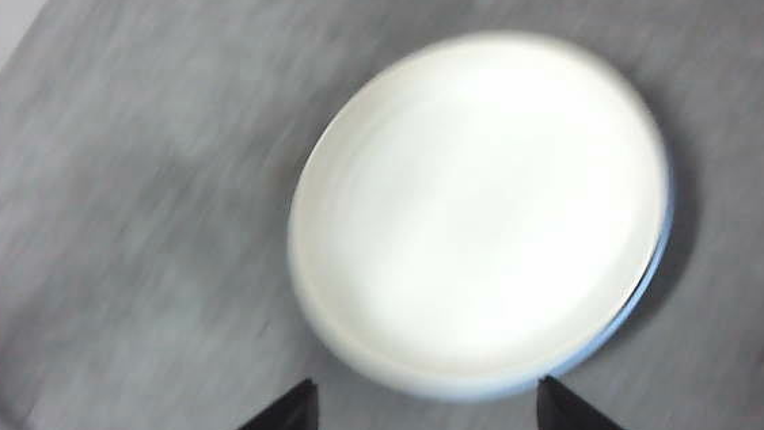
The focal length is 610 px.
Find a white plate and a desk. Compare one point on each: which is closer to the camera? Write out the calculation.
White plate: pixel (479, 210), depth ≈ 34.4 cm
Desk: pixel (158, 200), depth ≈ 46.8 cm
Comparison: 34.4 < 46.8
Answer: white plate
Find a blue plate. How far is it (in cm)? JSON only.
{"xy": [658, 254], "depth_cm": 27.4}
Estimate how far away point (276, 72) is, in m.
0.461
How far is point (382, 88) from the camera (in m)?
0.391
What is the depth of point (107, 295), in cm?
45.8
